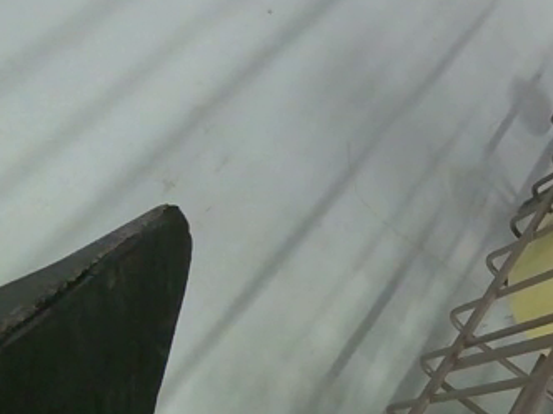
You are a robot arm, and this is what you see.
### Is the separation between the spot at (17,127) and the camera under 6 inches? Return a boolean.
false

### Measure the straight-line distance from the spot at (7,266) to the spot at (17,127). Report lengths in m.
They're about 0.064 meters apart.

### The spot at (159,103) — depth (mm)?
The camera is 366 millimeters from the spot at (159,103).

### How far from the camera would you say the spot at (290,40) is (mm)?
Depth: 410 millimeters.

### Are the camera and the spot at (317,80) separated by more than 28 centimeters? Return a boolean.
true

